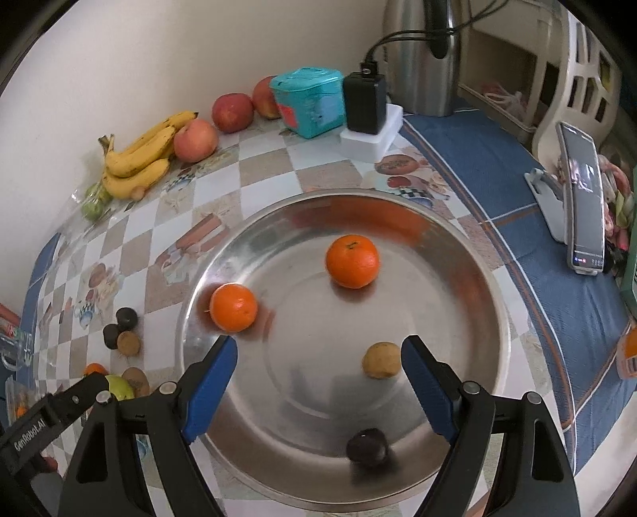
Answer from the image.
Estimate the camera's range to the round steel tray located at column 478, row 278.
About 0.145 m
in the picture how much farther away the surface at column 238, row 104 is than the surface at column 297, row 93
About 0.077 m
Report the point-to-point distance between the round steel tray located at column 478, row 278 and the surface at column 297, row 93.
About 0.270 m
